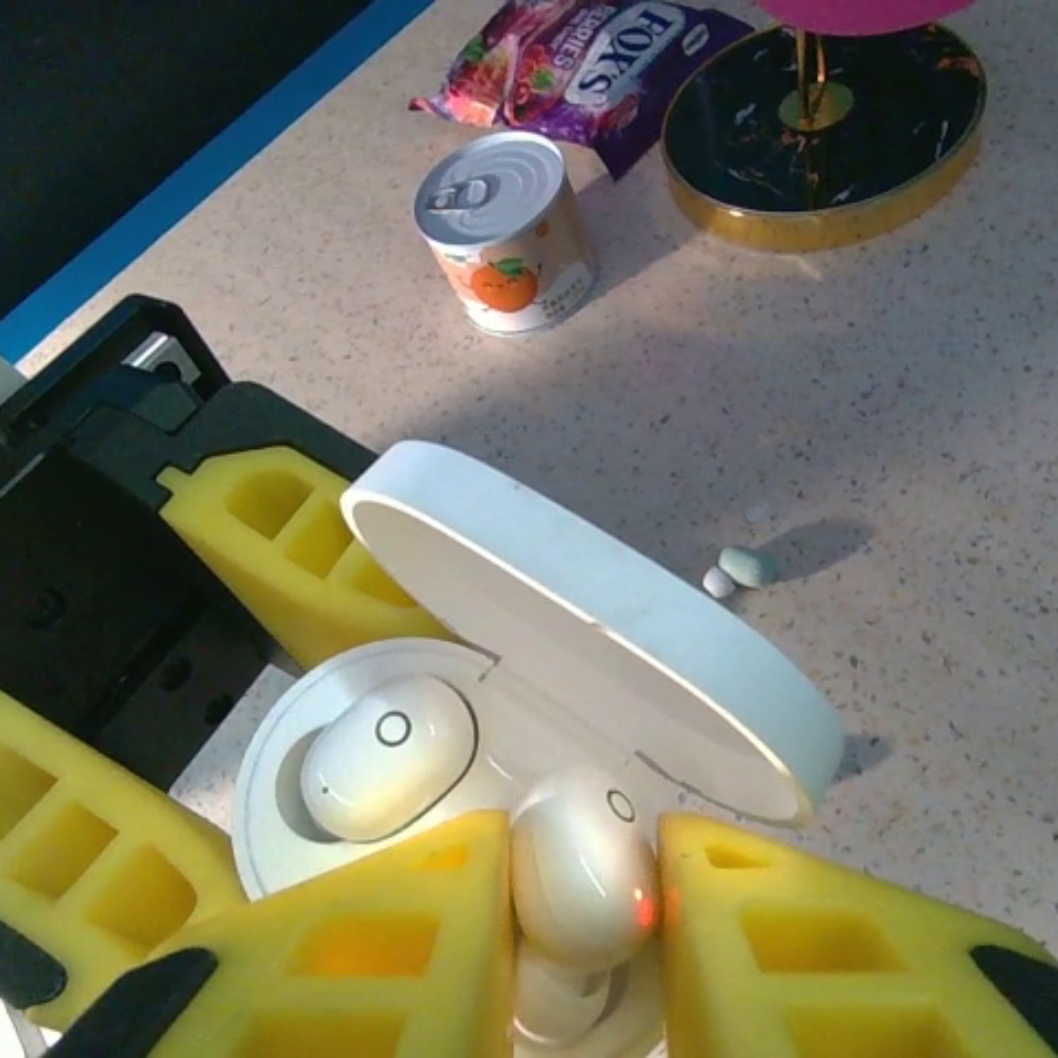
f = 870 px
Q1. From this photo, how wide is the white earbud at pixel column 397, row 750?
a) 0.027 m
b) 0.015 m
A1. b

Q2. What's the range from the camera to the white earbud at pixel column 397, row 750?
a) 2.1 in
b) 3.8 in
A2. b

